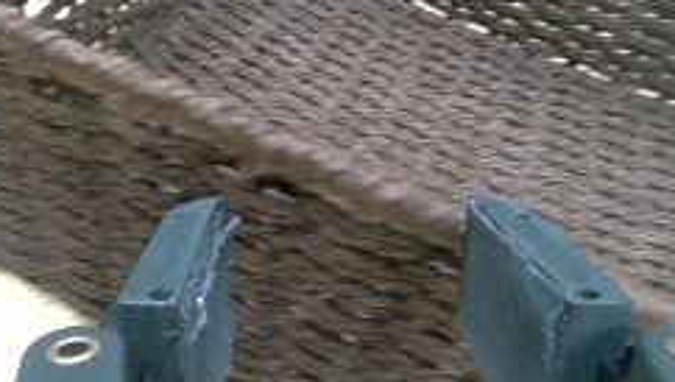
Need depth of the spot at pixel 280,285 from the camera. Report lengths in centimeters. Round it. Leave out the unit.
16
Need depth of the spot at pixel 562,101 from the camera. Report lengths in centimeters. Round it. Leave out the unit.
34
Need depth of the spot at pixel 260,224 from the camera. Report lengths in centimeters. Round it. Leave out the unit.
15
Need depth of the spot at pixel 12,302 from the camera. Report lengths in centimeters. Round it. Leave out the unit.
21
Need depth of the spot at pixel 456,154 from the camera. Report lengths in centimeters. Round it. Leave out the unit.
30
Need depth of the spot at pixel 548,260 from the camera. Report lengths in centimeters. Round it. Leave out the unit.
8
